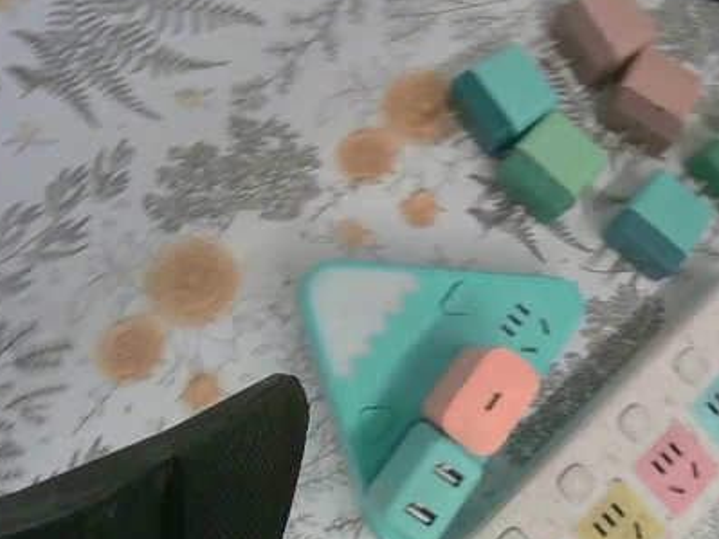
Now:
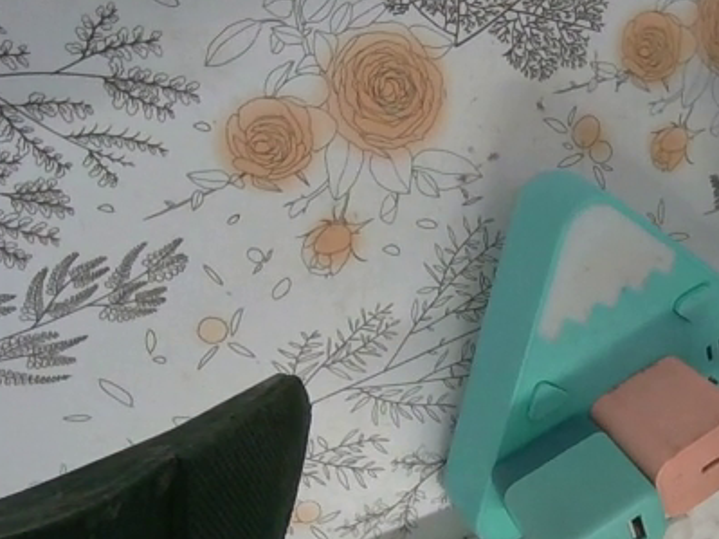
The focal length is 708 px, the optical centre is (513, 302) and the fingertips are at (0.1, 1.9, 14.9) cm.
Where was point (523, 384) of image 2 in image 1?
[348, 418]
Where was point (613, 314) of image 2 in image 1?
[390, 337]
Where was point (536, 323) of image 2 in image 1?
[330, 371]
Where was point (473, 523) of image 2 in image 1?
out of view
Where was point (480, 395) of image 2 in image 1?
[341, 445]
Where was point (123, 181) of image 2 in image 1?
[49, 417]
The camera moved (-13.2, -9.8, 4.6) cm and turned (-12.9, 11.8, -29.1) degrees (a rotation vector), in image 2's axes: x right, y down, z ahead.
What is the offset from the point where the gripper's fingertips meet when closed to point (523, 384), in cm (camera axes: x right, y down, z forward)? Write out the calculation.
Same point in image 1: (348, 418)
Lens distortion: small
With the camera's turn undone = (348, 418) rotated by (12.9, -11.8, 29.1) degrees = (191, 126)
Disparity in x = 191 - 523 = -332 px
Pixels from centre = 191 - 513 = -322 px
Depth = (focal length × move right - pixels from centre × move ahead) / disparity = (708 × (-13.2) - (-322) × 4.6) / (-332) = (-9345.6 - (-1481.2)) / (-332) = -7864.4 / (-332) = 23.7 cm
Right of the camera = (x - centre x) × depth / focal length = (523 - 513) × 23.7 / 708 = 0.3 cm
Down from the camera = (y - centre y) × depth / focal length = (384 - 302) × 23.7 / 708 = 2.7 cm
Offset = (right, down, depth) - fingertips = (0.3, 2.7, 23.7) - (0.1, 1.9, 14.9) = (0.2, 0.8, 8.8) cm
Between the fingers? no
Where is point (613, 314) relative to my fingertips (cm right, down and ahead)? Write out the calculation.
Same point in image 1: (390, 337)
Lens distortion: small
With the camera's turn undone = (390, 337) rotated by (12.9, -11.8, 29.1) degrees = (273, 71)
Disparity in x = 273 - 613 = -340 px
Pixels from centre = 273 - 513 = -240 px
Depth = (focal length × move right - pixels from centre × move ahead) / disparity = (708 × (-13.2) - (-240) × 4.6) / (-340) = (-9345.6 - (-1104)) / (-340) = -8241.6 / (-340) = 24.2 cm
Right of the camera = (x - centre x) × depth / focal length = (613 - 513) × 24.2 / 708 = 3.4 cm
Down from the camera = (y - centre y) × depth / focal length = (314 - 302) × 24.2 / 708 = 0.4 cm
Offset = (right, down, depth) - fingertips = (3.4, 0.4, 24.2) - (0.1, 1.9, 14.9) = (3.3, -1.5, 9.3) cm
Between the fingers? no
